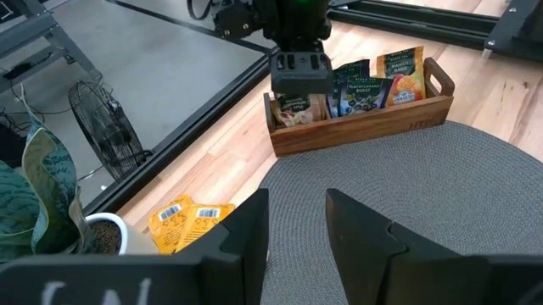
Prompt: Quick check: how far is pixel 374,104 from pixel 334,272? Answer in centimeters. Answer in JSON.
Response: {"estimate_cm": 21.2}

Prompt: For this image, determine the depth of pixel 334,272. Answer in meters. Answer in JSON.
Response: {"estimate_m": 0.296}

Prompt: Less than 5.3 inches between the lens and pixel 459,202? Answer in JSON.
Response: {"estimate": false}

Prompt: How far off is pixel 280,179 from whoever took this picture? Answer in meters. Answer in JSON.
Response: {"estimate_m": 0.382}

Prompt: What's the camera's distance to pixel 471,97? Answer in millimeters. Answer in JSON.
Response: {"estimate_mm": 407}

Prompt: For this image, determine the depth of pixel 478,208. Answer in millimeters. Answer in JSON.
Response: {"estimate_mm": 308}

